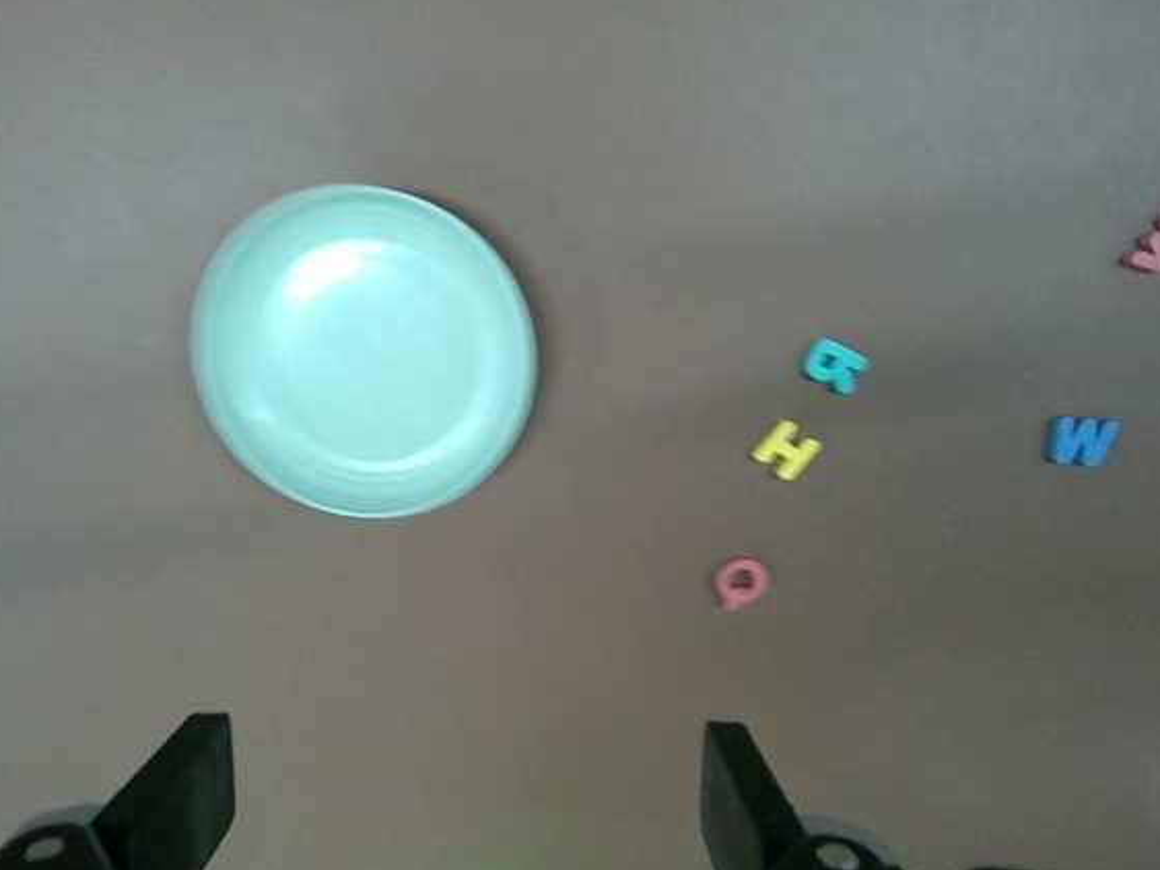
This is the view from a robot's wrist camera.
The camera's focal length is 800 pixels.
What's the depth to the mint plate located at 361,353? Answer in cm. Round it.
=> 49 cm
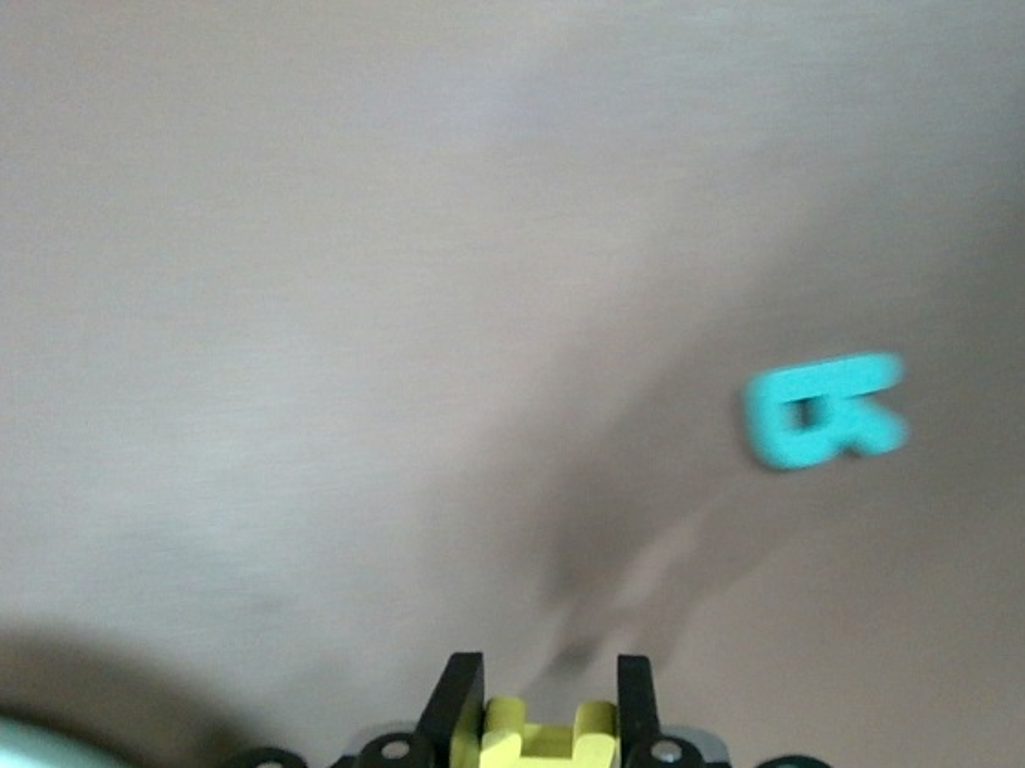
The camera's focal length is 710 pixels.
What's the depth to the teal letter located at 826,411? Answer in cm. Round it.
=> 17 cm
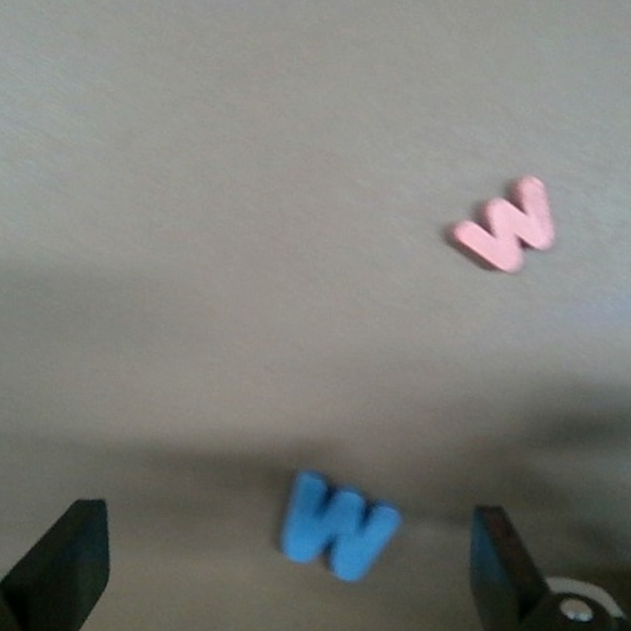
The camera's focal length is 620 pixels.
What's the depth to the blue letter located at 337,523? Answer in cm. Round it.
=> 22 cm
